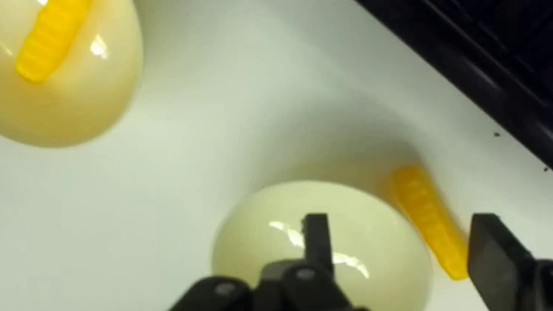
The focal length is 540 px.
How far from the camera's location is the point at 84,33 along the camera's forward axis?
0.203 metres

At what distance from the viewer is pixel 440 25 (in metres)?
0.156

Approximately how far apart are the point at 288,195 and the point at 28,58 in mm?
107

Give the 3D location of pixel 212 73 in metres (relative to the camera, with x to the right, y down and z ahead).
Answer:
(-0.024, -0.031, 0.209)

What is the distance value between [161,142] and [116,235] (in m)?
0.057

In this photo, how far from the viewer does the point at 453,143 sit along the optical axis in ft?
0.664

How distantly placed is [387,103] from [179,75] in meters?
0.081

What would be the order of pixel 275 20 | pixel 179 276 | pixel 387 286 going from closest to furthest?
pixel 275 20 < pixel 387 286 < pixel 179 276

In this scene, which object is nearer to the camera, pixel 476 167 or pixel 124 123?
pixel 476 167

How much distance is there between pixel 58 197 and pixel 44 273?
5.0 cm

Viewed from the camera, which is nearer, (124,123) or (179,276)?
(124,123)

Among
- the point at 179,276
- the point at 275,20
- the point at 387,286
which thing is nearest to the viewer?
the point at 275,20

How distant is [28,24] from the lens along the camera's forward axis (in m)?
0.203

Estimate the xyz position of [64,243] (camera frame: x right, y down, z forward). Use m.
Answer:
(-0.102, 0.043, 0.262)

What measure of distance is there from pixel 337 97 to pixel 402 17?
0.052 metres

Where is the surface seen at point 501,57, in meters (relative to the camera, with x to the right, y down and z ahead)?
(0.071, -0.031, 0.168)

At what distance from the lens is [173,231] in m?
0.246

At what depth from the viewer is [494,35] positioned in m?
0.182

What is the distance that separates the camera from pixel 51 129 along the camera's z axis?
0.648 feet

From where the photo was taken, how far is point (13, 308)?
29.0 centimetres

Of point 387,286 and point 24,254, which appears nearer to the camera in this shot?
point 387,286

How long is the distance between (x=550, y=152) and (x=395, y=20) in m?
0.064

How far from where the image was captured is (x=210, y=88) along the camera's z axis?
0.212m
